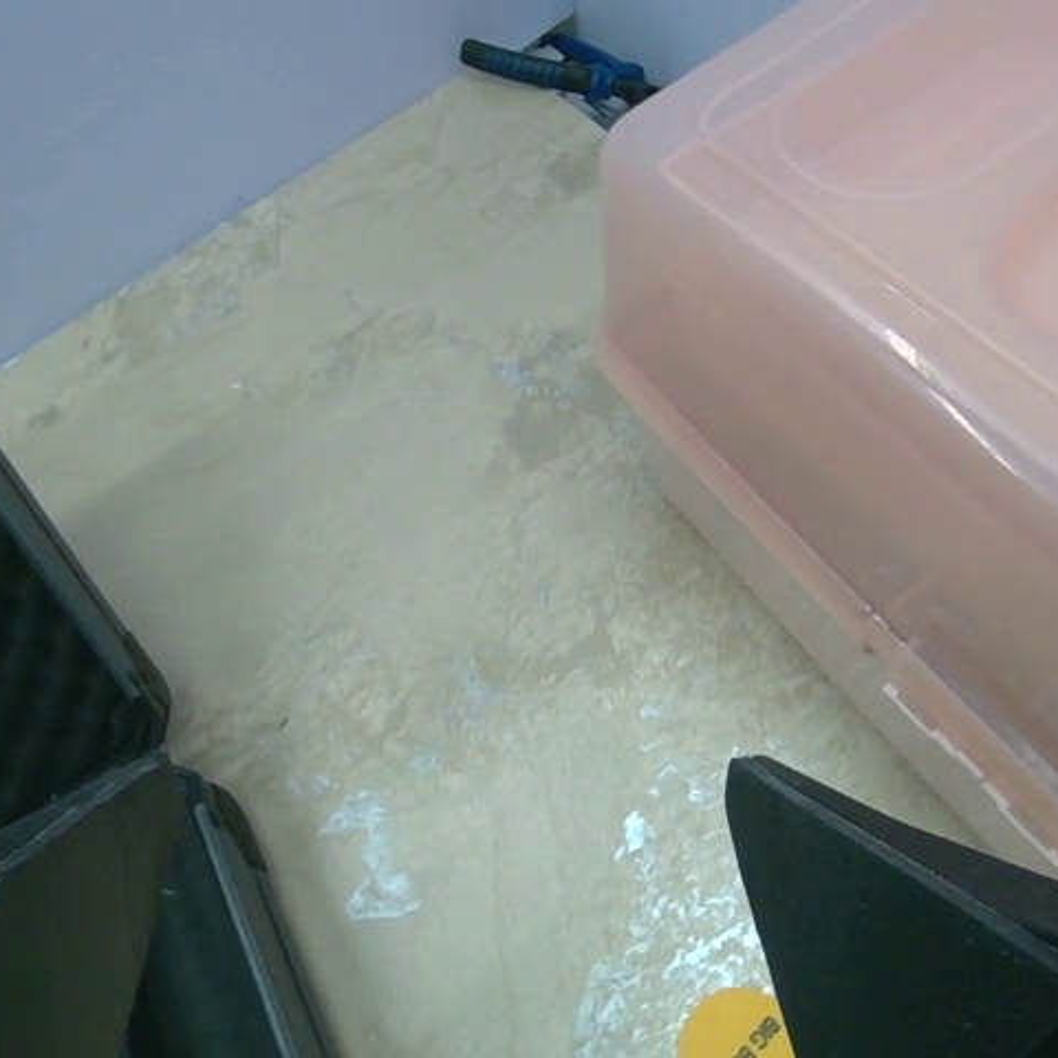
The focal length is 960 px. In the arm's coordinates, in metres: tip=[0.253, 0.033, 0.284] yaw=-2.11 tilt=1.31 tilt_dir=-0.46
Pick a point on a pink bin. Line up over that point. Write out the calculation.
Pink bin: at (1015, 331)
Where the gripper would land: (661, 993)
Offset right in the picture ≈ 0.124 m
Offset up in the picture ≈ 0.115 m
Picture right, in the arm's axes = (cos(yaw), sin(yaw)) = (cos(-2.11), sin(-2.11)) = (-0.513, -0.858)
Picture up, in the arm's axes = (-sin(yaw), cos(yaw)) = (0.858, -0.513)
Move = offset right × picture right + offset up × picture up = 0.124 × (-0.513, -0.858) + 0.115 × (0.858, -0.513) = (0.035, -0.165) m
Goal = tip + move = (0.253, 0.033) + (0.035, -0.165) = (0.288, -0.132) m
Length of the move = √(0.035² + (-0.165)²) = 0.169 m
Lined up to begin with (within 0.02 m)? 0.169 ≥ 0.02, so no
